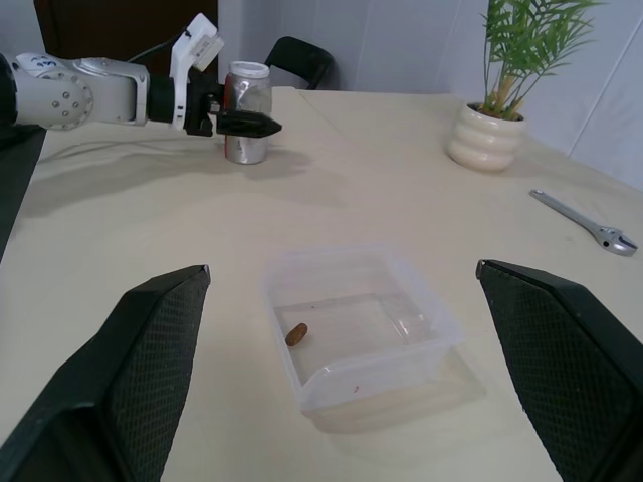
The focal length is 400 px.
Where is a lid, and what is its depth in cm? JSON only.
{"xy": [244, 69], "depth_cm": 43.9}
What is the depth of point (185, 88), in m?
0.414
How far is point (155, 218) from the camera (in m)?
0.370
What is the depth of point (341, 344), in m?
0.279
